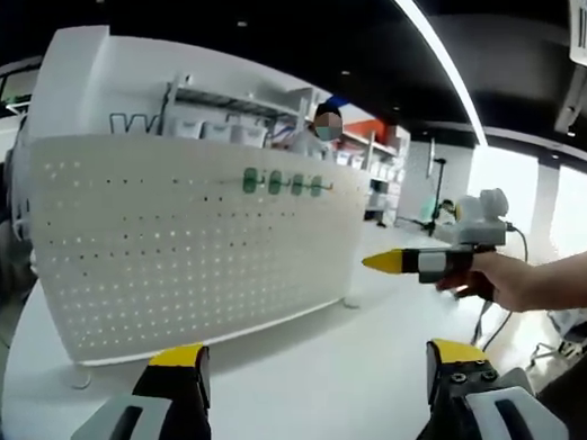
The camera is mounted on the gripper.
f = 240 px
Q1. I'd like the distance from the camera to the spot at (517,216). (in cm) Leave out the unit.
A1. 336.7

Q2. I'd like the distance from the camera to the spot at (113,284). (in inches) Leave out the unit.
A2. 11.0

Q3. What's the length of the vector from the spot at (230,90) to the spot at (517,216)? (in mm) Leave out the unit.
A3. 5719

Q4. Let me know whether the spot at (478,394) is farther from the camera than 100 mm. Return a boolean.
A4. false

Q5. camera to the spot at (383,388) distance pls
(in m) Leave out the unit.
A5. 0.327

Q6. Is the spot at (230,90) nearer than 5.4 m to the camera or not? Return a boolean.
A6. true

